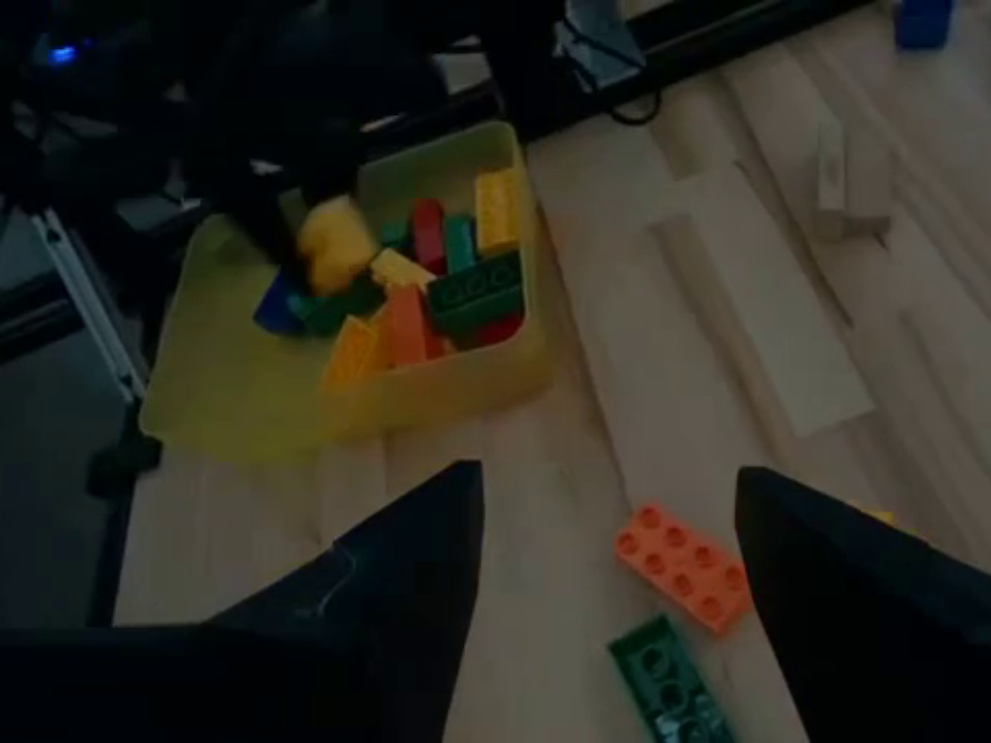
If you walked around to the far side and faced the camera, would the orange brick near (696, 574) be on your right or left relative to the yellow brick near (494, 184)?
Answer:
left
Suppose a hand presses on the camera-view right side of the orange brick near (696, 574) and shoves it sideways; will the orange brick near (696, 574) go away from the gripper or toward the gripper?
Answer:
toward the gripper
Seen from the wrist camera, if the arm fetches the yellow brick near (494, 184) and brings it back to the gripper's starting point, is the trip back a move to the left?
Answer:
no
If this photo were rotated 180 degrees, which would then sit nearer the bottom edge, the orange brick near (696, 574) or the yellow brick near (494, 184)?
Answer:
the yellow brick
